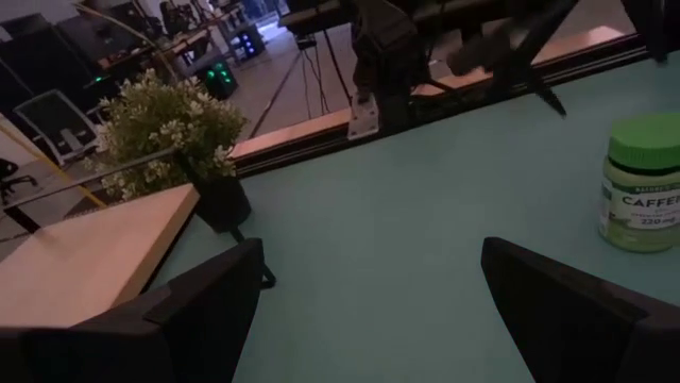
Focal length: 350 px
Prompt: Treated as a south-up map, would the green-lidded bottle @ (641, 185) lie to the north of the potted plant?
Response: yes

Prompt: Which of the gripper's sides, right or left, faces away from the potted plant from the wrist camera's view?
Response: right

Prompt: Trimming the picture strip by strip from its bottom, does the potted plant survive longer than the green-lidded bottle @ (641, 185)?
Response: yes

Prompt: If you listed the objects in the order a Hebrew reader scans a line, which comes first, the green-lidded bottle @ (641, 185) or the potted plant?
Response: the green-lidded bottle

Prompt: If the potted plant gets picked up only if it is not farther from the camera than the green-lidded bottle @ (641, 185), does the potted plant get picked up?
Response: no

